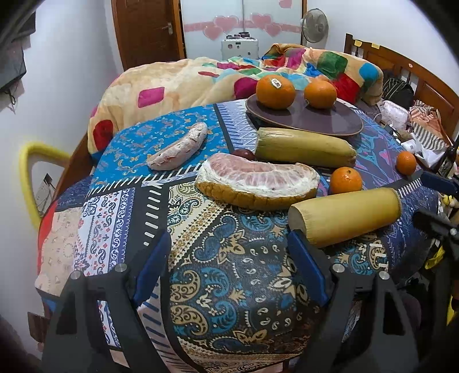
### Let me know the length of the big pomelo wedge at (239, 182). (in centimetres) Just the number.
10.9

